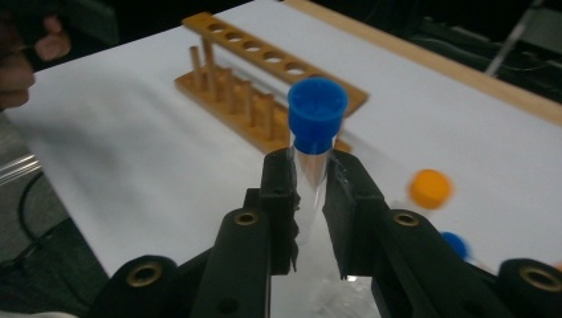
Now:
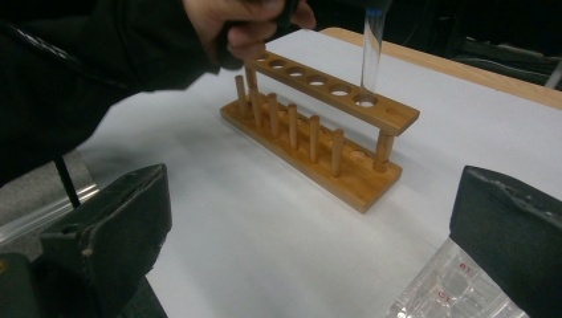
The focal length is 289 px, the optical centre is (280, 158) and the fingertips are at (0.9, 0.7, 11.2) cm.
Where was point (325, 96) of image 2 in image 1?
[280, 74]
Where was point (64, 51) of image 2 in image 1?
out of view
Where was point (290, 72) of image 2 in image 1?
[248, 46]
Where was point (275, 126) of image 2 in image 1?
[230, 101]
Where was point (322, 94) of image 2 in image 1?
[278, 72]
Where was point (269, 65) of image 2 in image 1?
[226, 37]
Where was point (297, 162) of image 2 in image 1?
[252, 138]
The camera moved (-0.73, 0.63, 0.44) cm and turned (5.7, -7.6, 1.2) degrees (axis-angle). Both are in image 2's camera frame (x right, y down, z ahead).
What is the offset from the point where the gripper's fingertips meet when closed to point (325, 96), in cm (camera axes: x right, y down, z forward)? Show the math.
Match in image 1: (280, 74)
Lens distortion: small
Without the rotation = (280, 74) rotated by (-5.7, 7.6, -1.2) degrees = (317, 103)
Parallax in x = 317 − 325 = -8 px, too small to triangulate
Depth ≈ 28.1 cm
Right of the camera = (x − centre x) × depth / focal length = (325 − 280) × 28.1 / 289 = 4.4 cm
Down from the camera = (y − centre y) × depth / focal length = (96 − 158) × 28.1 / 289 = -6.0 cm
From the fingertips = (right, down, depth) − fingertips = (4.4, -6.0, 28.1) − (0.9, 0.7, 11.2) = (3.5, -6.7, 16.9) cm
Would the fingertips close on that exact spot? no
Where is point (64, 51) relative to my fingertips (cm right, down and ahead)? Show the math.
Match in image 1: out of view, so can't triangulate
Depth ≈ 23.4 cm
Right of the camera ≈ -17.7 cm
Down from the camera ≈ -8.8 cm
From the fingertips = (right, down, depth) − fingertips = (-17.7, -8.8, 23.4) − (0.9, 0.7, 11.2) = (-18.6, -9.5, 12.2) cm
Would the fingertips close on that exact spot? no
